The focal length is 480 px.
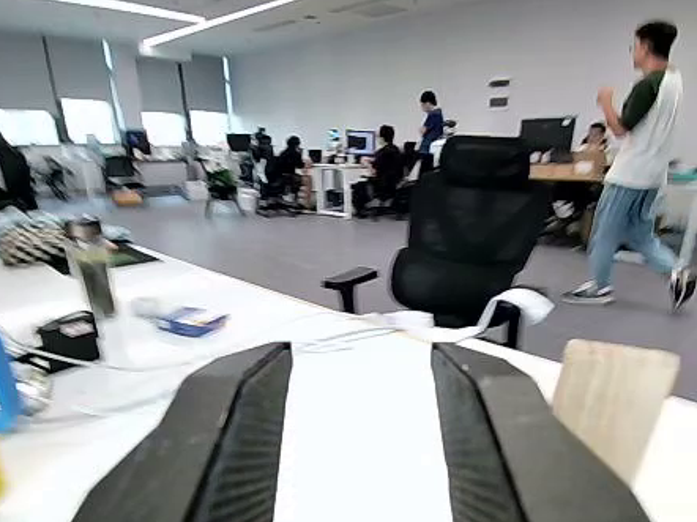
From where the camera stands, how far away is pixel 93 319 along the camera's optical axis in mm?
652

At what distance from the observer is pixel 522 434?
0.06 meters

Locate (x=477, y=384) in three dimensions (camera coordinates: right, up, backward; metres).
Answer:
(0.020, -0.019, -0.071)

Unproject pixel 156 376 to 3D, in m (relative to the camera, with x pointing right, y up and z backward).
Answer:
(-0.241, -0.145, -0.591)

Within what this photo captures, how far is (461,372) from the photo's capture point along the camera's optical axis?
3.01 inches

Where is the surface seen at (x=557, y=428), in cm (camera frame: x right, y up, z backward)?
(2.9, -2.3, -6.4)

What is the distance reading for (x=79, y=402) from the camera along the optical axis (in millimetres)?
537

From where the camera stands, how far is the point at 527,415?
2.57 inches

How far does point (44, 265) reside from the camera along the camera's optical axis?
3.539 feet

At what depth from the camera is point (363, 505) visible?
14.54 inches

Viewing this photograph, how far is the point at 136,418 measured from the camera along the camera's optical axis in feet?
1.65

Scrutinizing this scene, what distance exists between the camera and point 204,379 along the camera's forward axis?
0.07 m
